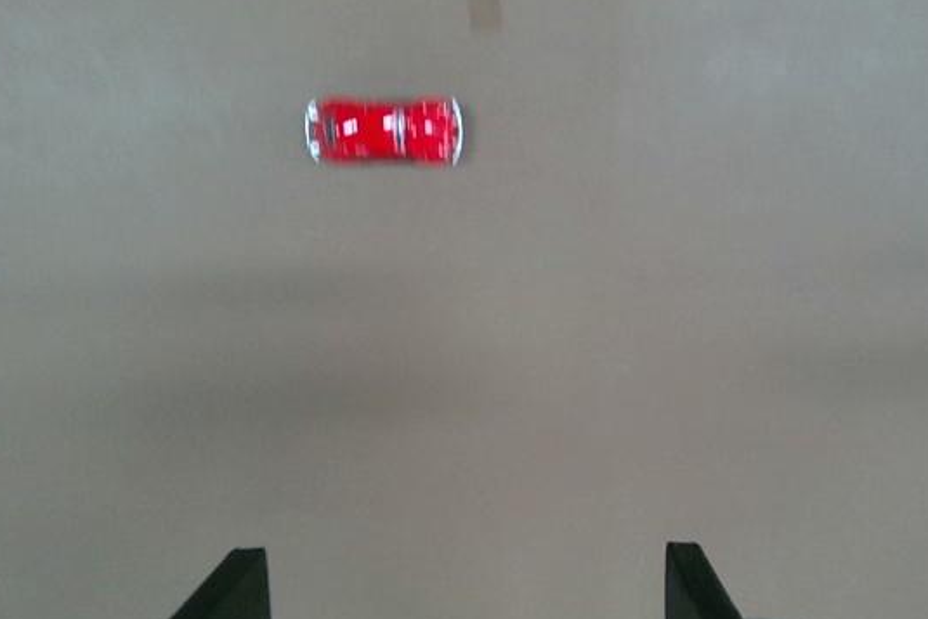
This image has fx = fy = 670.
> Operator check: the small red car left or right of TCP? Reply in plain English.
Aligning the TCP with the small red car requires a shift to the left.
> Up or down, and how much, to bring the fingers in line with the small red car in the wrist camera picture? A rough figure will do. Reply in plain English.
In the wrist view, the vertical jog that puts the tool tip in line with the small red car is 16cm up.
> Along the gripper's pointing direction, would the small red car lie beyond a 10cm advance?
yes
